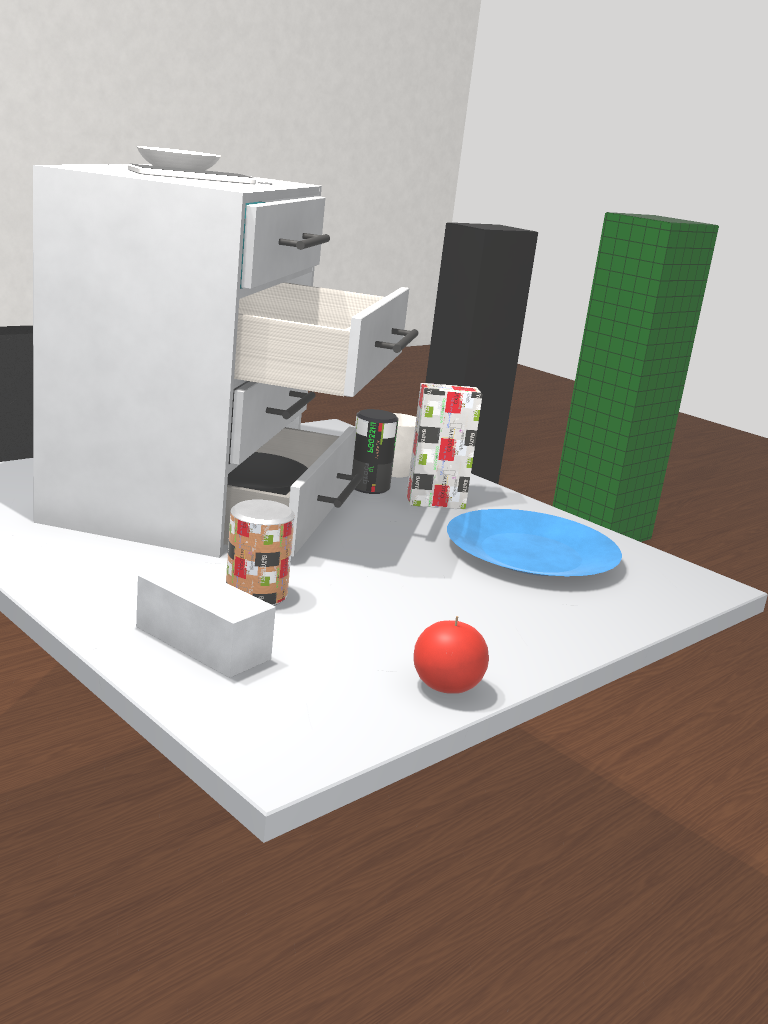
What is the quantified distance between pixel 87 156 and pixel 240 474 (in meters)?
3.734

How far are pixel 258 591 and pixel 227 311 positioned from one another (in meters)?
0.332

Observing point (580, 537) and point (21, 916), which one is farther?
point (21, 916)

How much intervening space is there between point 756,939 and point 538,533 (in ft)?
3.000

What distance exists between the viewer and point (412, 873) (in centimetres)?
192.2

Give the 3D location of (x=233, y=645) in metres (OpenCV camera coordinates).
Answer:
(-0.151, 0.134, 1.040)

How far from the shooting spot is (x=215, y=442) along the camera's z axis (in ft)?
4.208

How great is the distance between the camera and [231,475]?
1562mm

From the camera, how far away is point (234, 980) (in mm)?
1637

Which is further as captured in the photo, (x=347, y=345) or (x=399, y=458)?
(x=399, y=458)

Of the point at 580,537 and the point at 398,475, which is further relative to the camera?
the point at 398,475

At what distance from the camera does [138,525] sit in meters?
1.341

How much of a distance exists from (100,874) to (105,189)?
1.198m

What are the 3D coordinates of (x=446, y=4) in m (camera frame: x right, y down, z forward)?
(0.362, -2.941, 6.021)

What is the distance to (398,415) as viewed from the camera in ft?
5.781

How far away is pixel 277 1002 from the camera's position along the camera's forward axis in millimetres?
1605

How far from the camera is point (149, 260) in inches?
48.27

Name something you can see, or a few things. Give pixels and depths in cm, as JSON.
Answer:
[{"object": "phone", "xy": [191, 174], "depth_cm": 130.8}]
